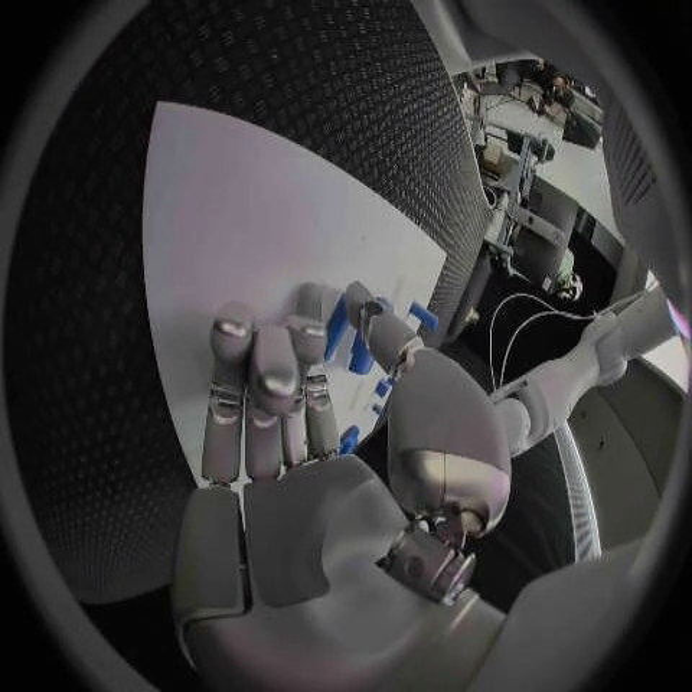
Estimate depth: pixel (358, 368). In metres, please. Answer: about 0.175 metres
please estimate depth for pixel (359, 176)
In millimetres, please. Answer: about 118 millimetres
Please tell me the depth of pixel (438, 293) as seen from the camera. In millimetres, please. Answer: about 375 millimetres
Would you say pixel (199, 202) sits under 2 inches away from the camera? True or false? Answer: false
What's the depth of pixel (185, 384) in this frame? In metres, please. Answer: about 0.094 metres
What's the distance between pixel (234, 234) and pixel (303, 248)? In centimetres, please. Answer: about 4.4 centimetres
